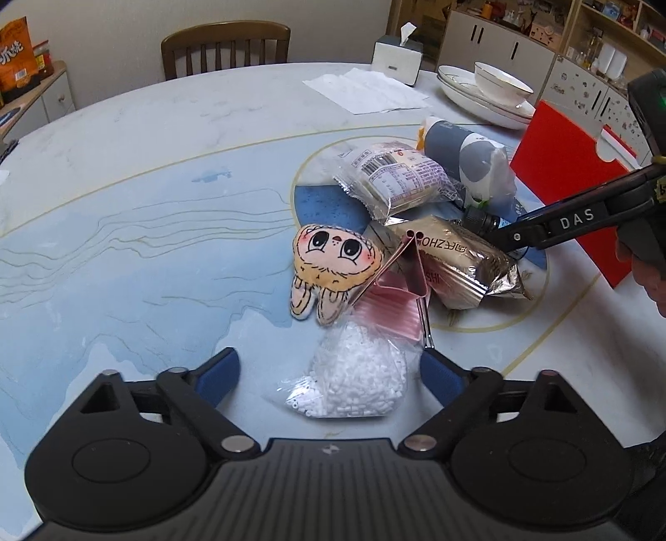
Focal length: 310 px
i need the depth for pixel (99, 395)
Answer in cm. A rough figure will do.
~7 centimetres
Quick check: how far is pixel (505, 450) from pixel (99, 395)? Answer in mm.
~111 millimetres
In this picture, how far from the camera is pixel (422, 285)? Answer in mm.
~157 millimetres
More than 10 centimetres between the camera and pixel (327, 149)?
yes
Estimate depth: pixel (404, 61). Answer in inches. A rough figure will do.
~18 inches
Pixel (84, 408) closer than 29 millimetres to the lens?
no
